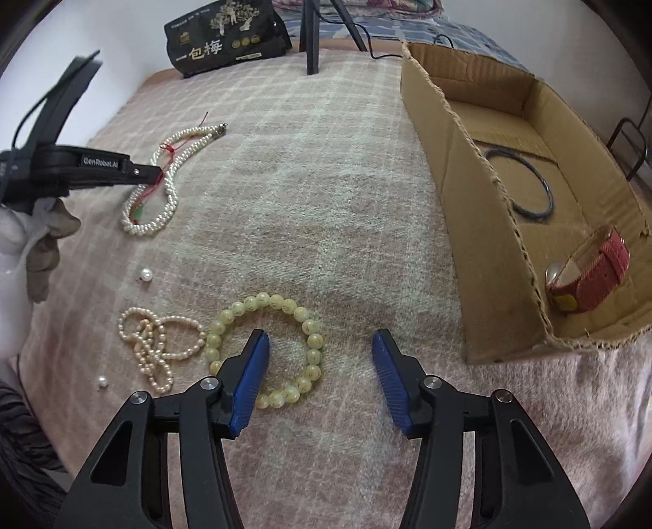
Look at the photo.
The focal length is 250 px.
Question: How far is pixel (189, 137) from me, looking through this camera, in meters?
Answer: Approx. 0.215 meters

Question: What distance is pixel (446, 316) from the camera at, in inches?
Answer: Approx. 4.5 inches

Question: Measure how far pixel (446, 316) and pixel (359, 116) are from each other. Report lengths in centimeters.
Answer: Approx. 17.9 centimeters

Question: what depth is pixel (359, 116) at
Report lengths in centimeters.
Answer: Approx. 19.0 centimeters

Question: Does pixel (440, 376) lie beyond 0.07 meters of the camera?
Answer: Yes

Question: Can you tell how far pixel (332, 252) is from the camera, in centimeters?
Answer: Approx. 13.6 centimeters

